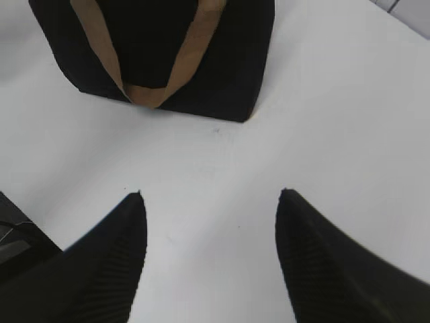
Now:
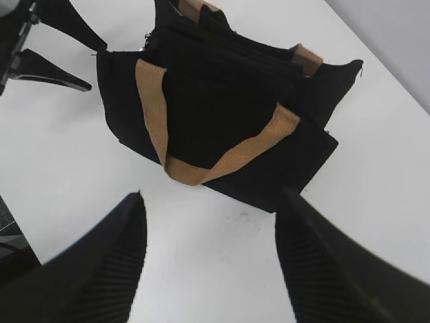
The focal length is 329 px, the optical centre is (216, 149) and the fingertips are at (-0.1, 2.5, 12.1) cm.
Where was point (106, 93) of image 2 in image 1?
[46, 23]
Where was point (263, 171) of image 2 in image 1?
[217, 68]
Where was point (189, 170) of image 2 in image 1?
[150, 94]
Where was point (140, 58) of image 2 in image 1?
out of view
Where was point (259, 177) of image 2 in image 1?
[216, 79]
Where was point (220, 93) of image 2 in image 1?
out of view
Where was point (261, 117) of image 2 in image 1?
out of view
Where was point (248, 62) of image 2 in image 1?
out of view
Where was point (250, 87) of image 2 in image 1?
out of view
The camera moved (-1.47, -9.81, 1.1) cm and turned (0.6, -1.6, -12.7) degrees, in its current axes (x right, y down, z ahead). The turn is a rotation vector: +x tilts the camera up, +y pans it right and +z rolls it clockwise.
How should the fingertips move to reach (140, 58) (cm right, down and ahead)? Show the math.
Match in image 1: out of view, so can't triangulate
Depth ~ 28.8 cm
Right of the camera = (x - centre x) * depth / focal length = (140 - 216) * 28.8 / 329 = -6.7 cm
Down from the camera = (y - centre y) * depth / focal length = (58 - 149) * 28.8 / 329 = -8.0 cm
Offset = (right, down, depth) - fingertips = (-6.7, -8.0, 28.8) - (-0.1, 2.5, 12.1) = (-6.6, -10.5, 16.7) cm
Would closing now pinch that exact spot? no
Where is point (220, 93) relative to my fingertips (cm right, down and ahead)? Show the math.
Match in image 1: out of view, so can't triangulate
Depth ~ 29.2 cm
Right of the camera = (x - centre x) * depth / focal length = (220 - 216) * 29.2 / 329 = 0.4 cm
Down from the camera = (y - centre y) * depth / focal length = (93 - 149) * 29.2 / 329 = -5.0 cm
Offset = (right, down, depth) - fingertips = (0.4, -5.0, 29.2) - (-0.1, 2.5, 12.1) = (0.5, -7.5, 17.1) cm
Would closing now pinch that exact spot? no
